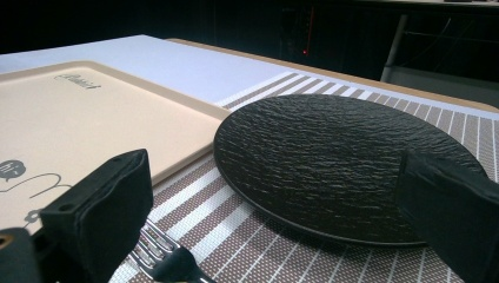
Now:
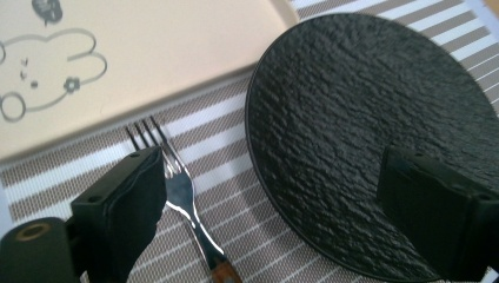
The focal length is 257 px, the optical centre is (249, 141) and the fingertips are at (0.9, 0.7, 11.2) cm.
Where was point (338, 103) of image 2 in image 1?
[293, 147]
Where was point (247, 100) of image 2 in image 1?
[216, 160]
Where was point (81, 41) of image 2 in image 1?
[45, 181]
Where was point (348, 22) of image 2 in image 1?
[269, 103]
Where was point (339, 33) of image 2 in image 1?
[267, 110]
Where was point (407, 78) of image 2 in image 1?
[333, 118]
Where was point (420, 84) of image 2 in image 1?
[343, 118]
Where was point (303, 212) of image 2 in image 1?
[315, 220]
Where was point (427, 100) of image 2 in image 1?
[357, 124]
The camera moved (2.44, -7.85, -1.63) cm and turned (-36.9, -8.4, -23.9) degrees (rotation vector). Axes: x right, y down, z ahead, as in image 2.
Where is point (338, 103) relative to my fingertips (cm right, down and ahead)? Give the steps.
Same point in image 1: (293, 147)
Lens distortion: small
Corrected for the turn = (293, 147) rotated by (36.9, 8.4, 23.9) degrees = (379, -6)
Disparity in y = -6 - 103 = -109 px
Pixels from centre = -6 - 141 = -147 px
Depth = (focal length * move down - pixels from centre * move ahead) / disparity = (257 * (-7.85) - (-147) * (-1.63)) / (-109) = (-2017.45 - 239.61) / (-109) = -2257.06 / (-109) = 20.7 cm
Right of the camera = (x - centre x) * depth / focal length = (338 - 249) * 20.7 / 257 = 7.2 cm
Down from the camera = (y - centre y) * depth / focal length = (103 - 141) * 20.7 / 257 = -3.1 cm
Offset = (right, down, depth) - fingertips = (7.2, -3.1, 20.7) - (0.9, 0.7, 11.2) = (6.3, -3.8, 9.5) cm
Would the fingertips close on that exact spot? no
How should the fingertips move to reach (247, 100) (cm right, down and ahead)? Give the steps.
Same point in image 1: (216, 160)
Lens distortion: small
Corrected for the turn = (216, 160) rotated by (36.9, 8.4, 23.9) degrees = (285, -28)
Disparity in y = -28 - 100 = -128 px
Pixels from centre = -28 - 141 = -169 px
Depth = (focal length * move down - pixels from centre * move ahead) / disparity = (257 * (-7.85) - (-169) * (-1.63)) / (-128) = (-2017.45 - 275.47) / (-128) = -2292.92 / (-128) = 17.9 cm
Right of the camera = (x - centre x) * depth / focal length = (247 - 249) * 17.9 / 257 = -0.1 cm
Down from the camera = (y - centre y) * depth / focal length = (100 - 141) * 17.9 / 257 = -2.9 cm
Offset = (right, down, depth) - fingertips = (-0.1, -2.9, 17.9) - (0.9, 0.7, 11.2) = (-1.0, -3.6, 6.7) cm
Would the fingertips close on that exact spot? no
